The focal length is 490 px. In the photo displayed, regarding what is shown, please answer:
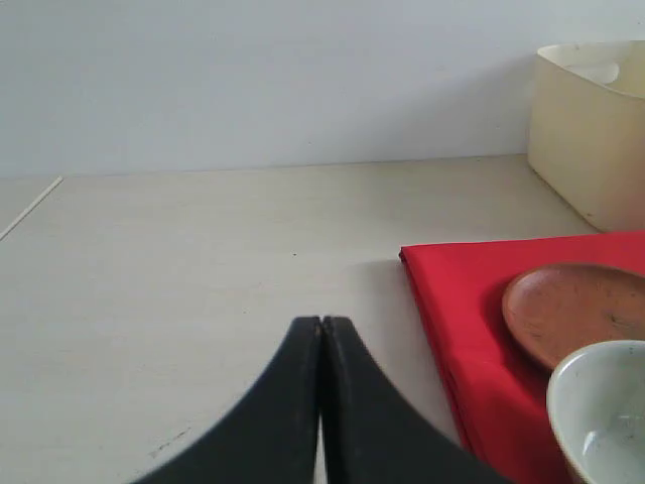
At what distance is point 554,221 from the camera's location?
1.736 feet

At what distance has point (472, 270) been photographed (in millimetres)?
419

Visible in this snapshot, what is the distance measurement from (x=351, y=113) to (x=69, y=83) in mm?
351

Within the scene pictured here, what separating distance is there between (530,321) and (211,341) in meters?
0.239

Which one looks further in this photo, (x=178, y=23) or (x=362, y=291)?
(x=178, y=23)

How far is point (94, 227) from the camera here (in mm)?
558

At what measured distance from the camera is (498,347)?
34.1 cm

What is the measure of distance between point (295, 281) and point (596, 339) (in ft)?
0.785

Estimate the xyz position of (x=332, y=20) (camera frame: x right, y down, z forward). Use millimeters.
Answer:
(13, -233, 585)

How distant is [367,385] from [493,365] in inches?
10.70

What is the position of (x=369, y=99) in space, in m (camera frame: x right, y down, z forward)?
(0.062, -0.154, 0.636)

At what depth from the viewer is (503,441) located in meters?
0.279

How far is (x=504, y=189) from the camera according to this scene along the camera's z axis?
59.9 cm

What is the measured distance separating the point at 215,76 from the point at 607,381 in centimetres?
51.8

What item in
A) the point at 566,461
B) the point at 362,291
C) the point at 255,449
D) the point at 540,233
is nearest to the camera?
the point at 255,449

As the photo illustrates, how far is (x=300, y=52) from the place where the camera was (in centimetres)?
60.3

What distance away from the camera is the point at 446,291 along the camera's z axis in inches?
15.47

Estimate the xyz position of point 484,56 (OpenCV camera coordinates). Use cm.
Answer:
(20.0, -19.9, 61.2)

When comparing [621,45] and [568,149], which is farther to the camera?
[621,45]

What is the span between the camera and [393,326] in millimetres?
395

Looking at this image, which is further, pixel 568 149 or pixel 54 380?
pixel 568 149

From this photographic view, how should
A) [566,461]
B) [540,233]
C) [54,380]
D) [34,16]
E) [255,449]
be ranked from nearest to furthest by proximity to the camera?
[255,449] < [566,461] < [54,380] < [540,233] < [34,16]

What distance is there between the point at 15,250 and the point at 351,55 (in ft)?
1.418
